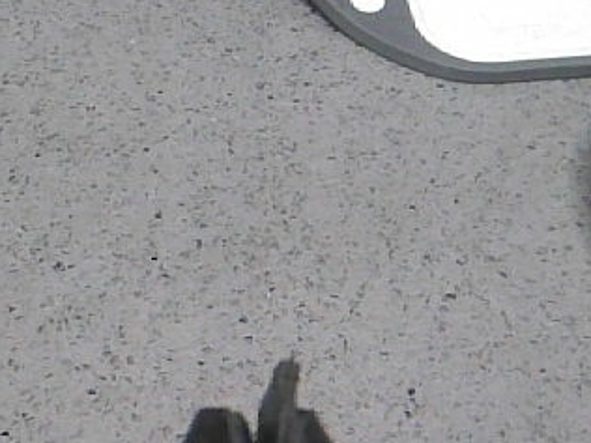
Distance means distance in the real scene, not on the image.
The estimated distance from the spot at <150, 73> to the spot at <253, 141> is 57 millimeters.
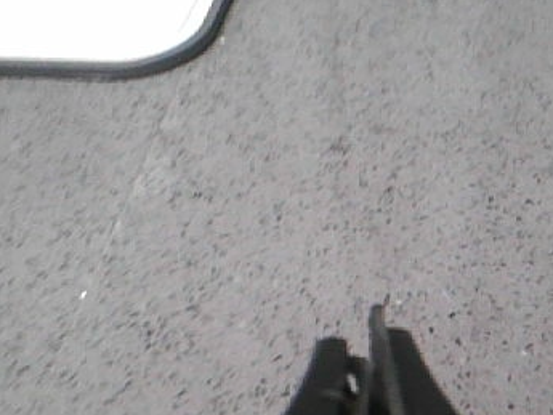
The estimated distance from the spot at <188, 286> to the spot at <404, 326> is 82 millimeters.
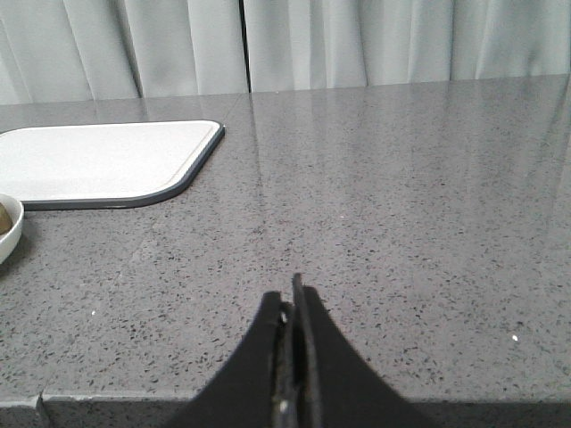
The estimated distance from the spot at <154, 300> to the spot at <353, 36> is 581 millimeters.
